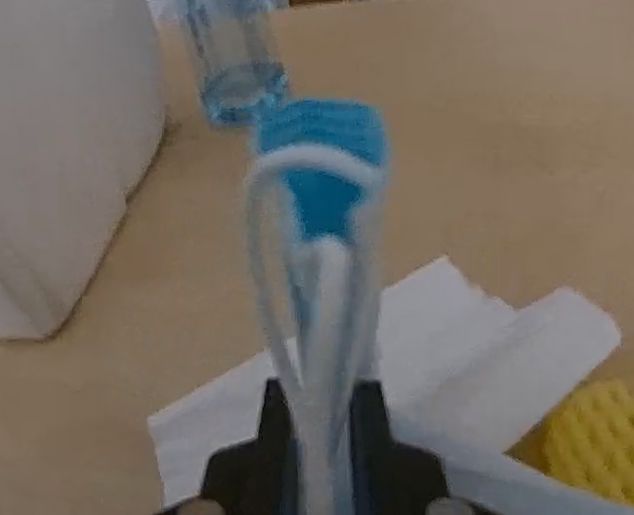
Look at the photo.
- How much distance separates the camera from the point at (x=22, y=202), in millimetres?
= 214
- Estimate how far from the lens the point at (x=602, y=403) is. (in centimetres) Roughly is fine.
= 14
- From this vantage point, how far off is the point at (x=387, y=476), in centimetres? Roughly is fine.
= 9
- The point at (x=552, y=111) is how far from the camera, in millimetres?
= 273
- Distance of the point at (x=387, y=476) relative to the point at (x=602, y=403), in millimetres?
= 85
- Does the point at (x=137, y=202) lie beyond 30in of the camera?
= no
